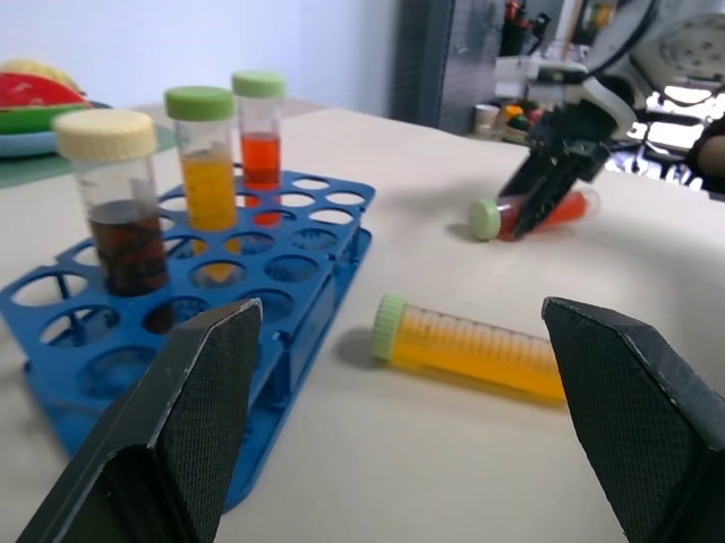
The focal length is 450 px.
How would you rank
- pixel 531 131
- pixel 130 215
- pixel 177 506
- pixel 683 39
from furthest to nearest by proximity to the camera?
pixel 531 131 > pixel 683 39 > pixel 130 215 > pixel 177 506

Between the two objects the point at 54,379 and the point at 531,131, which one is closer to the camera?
the point at 54,379

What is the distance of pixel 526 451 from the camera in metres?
0.195

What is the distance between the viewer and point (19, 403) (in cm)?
19.9

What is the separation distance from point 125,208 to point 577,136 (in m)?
0.327

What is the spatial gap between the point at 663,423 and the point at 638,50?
0.367m

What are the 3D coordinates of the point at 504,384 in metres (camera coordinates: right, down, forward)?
(0.073, 0.057, 0.228)

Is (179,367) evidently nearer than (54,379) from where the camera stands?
Yes

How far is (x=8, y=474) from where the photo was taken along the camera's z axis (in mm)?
170

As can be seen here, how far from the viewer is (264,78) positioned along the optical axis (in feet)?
0.943

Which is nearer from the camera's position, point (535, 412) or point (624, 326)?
point (624, 326)

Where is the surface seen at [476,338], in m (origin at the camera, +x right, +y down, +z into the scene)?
(0.059, 0.034, 0.231)

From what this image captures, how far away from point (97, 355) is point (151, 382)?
126 millimetres

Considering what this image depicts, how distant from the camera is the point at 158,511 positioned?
0.197 feet

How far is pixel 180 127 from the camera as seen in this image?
23.4 centimetres

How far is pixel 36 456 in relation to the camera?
6.98 inches

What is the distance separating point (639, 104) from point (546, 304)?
340 millimetres

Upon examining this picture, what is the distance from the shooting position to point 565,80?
0.343 metres

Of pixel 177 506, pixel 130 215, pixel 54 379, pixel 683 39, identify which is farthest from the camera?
pixel 683 39

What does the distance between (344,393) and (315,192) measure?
0.160m

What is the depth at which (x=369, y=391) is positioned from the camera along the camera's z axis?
8.66 inches

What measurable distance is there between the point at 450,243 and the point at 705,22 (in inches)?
8.97

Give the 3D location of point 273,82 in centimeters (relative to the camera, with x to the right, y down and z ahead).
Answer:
(-5.8, -12.4, 28.8)
